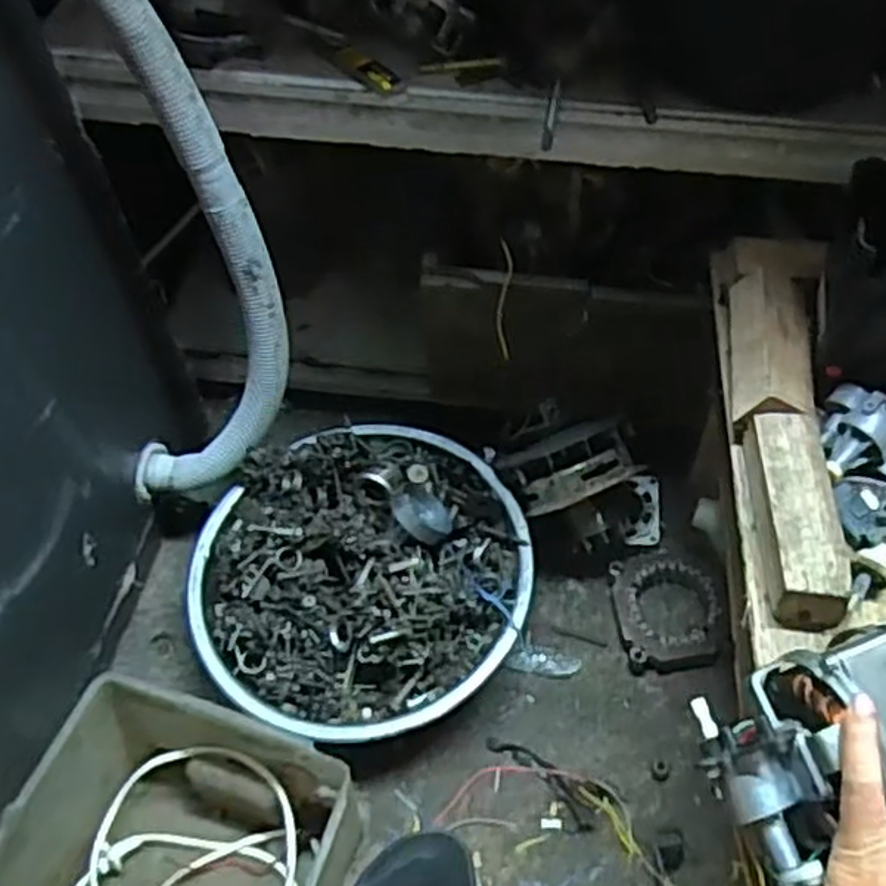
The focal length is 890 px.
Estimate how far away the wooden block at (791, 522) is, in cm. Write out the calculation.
Opposite edges: (780, 413), (817, 632)
True size ≈ 13.4 cm
Size in pixels = √((817 - 780)² + (632 - 413)²) = 222 px
Depth = focal length · true size / size in pixels = 890 · 13.4 / 222 = 53.7 cm
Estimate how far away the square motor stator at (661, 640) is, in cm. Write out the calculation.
Opposite edges: (665, 552), (665, 674)
True size ≈ 11.8 cm
Size in pixels = 674 - 552 = 122 px
Depth = focal length · true size / size in pixels = 890 · 11.8 / 122 = 86.1 cm
